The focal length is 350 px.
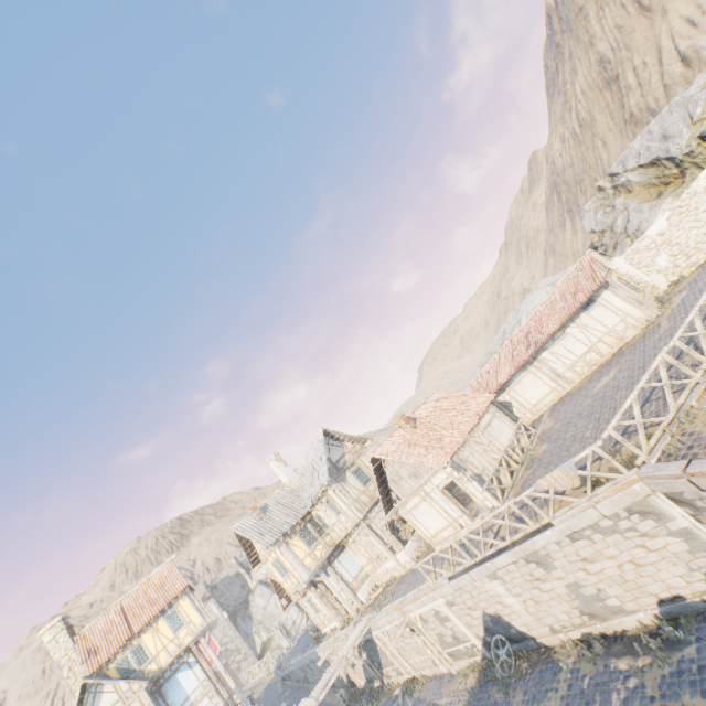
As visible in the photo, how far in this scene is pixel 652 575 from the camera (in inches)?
370

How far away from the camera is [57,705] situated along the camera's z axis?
228 feet

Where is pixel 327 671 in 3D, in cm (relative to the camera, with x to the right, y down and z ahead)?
(-135, 1661, 1842)

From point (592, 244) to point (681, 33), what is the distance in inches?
1014

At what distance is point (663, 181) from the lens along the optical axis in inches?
829

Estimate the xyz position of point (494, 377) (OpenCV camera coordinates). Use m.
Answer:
(9.71, 1.70, 24.17)

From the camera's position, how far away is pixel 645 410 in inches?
442

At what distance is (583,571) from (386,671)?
52.4 ft

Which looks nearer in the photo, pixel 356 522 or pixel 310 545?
pixel 356 522

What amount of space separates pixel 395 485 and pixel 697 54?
1805 inches

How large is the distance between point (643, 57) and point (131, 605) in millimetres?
71297

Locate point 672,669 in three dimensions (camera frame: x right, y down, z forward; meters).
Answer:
(7.67, 7.59, 8.48)

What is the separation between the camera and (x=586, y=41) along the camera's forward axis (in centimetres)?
5009

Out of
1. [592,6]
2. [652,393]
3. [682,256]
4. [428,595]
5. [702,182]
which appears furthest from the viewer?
[592,6]

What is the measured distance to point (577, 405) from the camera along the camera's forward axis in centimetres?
1766

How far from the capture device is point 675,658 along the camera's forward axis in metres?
8.59

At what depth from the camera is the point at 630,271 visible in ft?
65.2

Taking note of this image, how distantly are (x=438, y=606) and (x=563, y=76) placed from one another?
82.0 metres

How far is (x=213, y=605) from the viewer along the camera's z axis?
54344mm

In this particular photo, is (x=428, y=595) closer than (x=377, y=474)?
Yes

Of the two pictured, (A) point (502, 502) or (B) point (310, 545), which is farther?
(B) point (310, 545)

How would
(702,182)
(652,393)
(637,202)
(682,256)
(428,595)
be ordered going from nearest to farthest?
(652,393) → (428,595) → (702,182) → (682,256) → (637,202)

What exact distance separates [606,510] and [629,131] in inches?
2006
